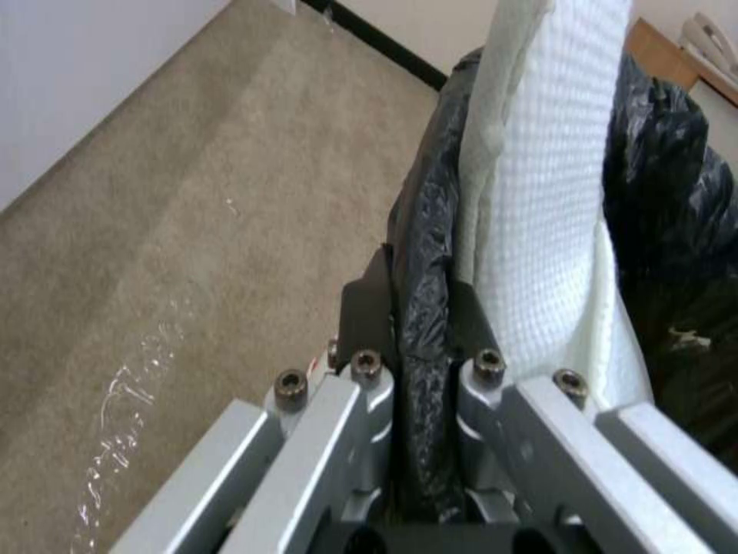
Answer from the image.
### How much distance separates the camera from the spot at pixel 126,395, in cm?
It's about 41.9 centimetres away.

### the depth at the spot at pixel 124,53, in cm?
Approximately 58.9 centimetres.

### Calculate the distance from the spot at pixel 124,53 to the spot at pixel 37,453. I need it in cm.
Just about 45.8 centimetres.

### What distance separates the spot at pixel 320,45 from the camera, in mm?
Looks like 1079 millimetres.

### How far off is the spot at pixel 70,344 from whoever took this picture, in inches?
It's roughly 16.5 inches from the lens.

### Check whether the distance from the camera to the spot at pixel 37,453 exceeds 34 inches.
no

